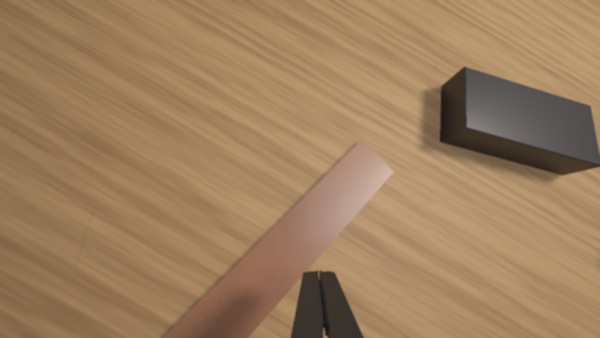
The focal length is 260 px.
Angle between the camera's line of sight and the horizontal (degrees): 71
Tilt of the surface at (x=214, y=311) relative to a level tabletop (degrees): 0
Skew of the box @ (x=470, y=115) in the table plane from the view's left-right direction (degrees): 11
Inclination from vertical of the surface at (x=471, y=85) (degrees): 89
